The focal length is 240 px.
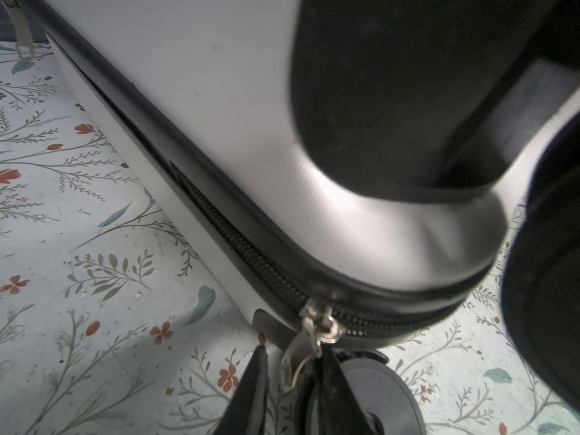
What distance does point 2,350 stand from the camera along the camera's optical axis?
0.433 ft

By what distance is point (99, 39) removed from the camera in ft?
0.32

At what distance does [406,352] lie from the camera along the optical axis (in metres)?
0.19

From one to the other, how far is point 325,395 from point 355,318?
0.077ft

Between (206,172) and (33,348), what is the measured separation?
153mm

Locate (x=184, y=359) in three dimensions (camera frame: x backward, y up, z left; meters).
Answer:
(-0.149, -0.081, 0.065)

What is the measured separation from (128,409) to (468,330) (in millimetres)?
255

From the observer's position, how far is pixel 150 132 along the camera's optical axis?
93 millimetres

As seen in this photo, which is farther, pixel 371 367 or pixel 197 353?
pixel 197 353

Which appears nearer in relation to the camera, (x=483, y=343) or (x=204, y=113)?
(x=204, y=113)

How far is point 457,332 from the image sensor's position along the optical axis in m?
0.21

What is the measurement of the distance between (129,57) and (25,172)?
195 mm

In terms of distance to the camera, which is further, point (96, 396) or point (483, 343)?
point (483, 343)

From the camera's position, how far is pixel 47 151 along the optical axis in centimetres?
21.7

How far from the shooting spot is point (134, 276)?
0.17 m

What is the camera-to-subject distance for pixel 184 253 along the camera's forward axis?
0.19 meters

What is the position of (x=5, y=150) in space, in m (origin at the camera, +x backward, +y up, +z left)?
(-0.206, 0.053, 0.240)
